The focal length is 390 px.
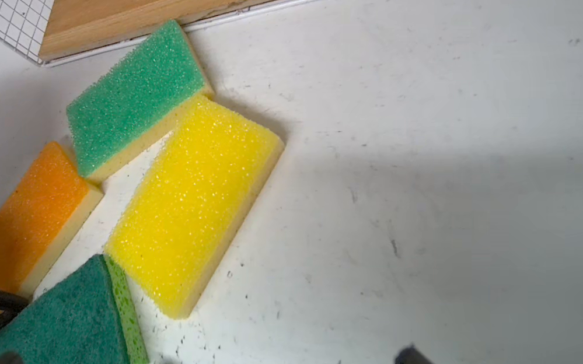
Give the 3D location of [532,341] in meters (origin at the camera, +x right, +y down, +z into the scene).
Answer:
(0.093, 0.059, 0.189)

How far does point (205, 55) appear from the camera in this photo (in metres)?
0.28

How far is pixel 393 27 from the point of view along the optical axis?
24.4 centimetres

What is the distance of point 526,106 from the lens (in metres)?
0.21

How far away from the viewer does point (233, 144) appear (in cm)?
23.3

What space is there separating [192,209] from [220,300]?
51 mm

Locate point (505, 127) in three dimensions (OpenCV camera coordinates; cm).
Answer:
(9.8, -2.6, 21.2)

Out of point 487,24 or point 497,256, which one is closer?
point 497,256

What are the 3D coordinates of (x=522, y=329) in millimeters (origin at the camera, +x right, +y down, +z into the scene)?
(90, 55, 191)

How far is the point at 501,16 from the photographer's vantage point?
0.23 meters

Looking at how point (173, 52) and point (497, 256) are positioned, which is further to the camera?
point (173, 52)

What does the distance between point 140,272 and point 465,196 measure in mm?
178

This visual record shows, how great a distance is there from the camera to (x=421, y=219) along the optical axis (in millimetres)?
212

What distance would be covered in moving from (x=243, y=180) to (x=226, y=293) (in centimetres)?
6.2

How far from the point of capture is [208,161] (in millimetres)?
236

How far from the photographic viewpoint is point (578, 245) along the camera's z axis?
19.2 centimetres

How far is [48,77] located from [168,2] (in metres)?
0.16

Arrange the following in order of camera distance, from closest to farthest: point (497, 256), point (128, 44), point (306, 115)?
1. point (497, 256)
2. point (306, 115)
3. point (128, 44)

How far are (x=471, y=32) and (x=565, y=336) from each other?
138 millimetres

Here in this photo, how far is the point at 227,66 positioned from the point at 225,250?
0.402 feet

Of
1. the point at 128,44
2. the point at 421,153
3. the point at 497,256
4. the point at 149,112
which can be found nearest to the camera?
the point at 497,256

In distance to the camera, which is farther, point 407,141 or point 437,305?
point 407,141

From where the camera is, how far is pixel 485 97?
8.59 inches
